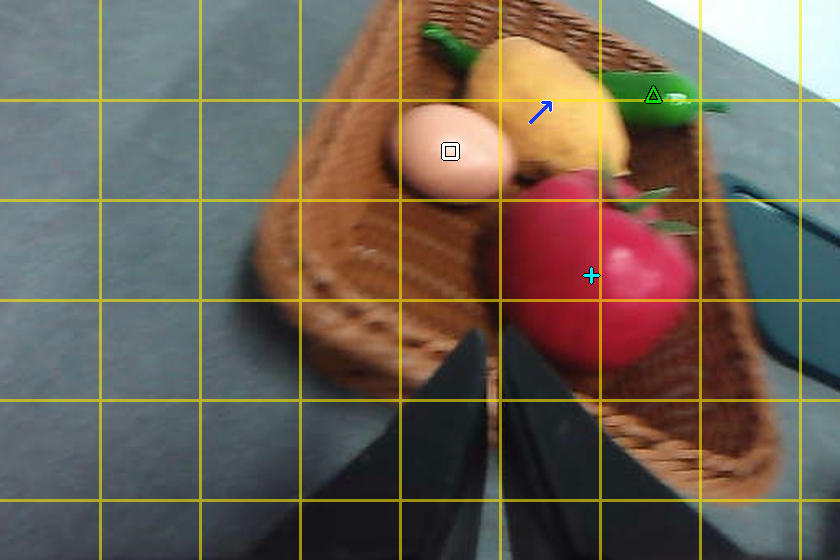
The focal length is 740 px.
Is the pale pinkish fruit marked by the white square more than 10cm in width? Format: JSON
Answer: {"estimate": false}
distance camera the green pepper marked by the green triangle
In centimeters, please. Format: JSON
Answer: {"estimate_cm": 41.8}
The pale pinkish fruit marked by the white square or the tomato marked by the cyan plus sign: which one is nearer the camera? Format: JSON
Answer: {"estimate": "tomato"}
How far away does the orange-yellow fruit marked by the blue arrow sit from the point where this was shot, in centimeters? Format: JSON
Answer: {"estimate_cm": 35.9}
